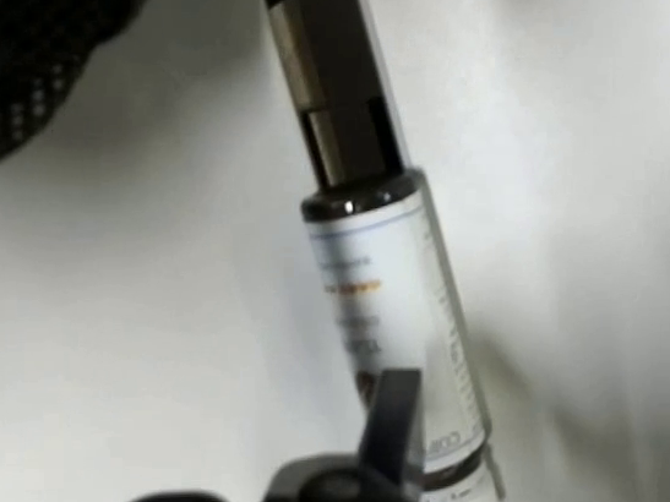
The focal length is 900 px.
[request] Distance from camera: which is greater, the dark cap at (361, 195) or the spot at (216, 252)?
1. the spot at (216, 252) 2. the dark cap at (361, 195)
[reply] 1
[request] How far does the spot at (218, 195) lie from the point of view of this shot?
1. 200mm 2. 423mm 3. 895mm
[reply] 1
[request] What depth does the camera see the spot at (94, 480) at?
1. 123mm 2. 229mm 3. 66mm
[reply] 2
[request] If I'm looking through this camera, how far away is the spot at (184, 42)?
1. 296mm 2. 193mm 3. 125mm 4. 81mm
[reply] 2
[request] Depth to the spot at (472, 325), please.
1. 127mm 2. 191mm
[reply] 2
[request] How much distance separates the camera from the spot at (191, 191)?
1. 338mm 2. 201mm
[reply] 2
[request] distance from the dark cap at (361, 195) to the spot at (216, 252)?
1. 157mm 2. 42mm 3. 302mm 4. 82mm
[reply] 2
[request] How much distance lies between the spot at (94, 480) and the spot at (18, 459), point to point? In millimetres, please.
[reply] 19mm
